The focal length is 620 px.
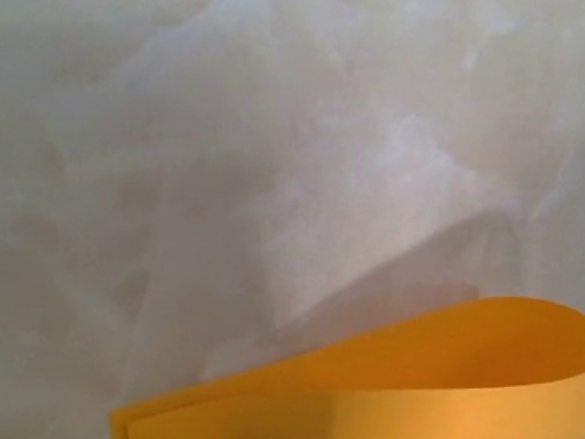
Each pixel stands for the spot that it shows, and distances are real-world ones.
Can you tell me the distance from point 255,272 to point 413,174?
37mm

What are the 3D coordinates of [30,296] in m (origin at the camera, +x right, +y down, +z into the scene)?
(-0.031, 0.009, 0.073)

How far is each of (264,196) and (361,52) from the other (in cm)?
2.9

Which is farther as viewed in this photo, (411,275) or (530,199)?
(530,199)

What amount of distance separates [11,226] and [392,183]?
2.46 inches

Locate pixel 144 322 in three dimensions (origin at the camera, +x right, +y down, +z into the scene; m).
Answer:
(-0.020, 0.014, 0.082)

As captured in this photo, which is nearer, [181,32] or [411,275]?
[181,32]

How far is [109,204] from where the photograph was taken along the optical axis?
0.078 m

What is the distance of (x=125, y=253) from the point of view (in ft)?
0.262

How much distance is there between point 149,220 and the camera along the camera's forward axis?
81mm

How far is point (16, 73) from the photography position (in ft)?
0.230

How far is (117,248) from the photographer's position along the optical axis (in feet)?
0.259

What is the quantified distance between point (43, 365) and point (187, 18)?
0.156 feet

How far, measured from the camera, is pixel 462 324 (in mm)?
117

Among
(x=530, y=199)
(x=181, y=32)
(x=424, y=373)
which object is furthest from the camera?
(x=530, y=199)

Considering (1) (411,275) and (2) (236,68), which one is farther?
(1) (411,275)

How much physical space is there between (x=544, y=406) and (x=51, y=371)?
8.4 cm

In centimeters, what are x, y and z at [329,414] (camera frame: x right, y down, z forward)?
(0.6, 3.0, 9.4)

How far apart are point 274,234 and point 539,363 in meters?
0.057

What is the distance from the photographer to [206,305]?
0.088 m

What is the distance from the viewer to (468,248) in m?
0.124

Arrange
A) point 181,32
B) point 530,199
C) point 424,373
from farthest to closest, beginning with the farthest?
point 530,199, point 424,373, point 181,32

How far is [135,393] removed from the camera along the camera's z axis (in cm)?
8.2
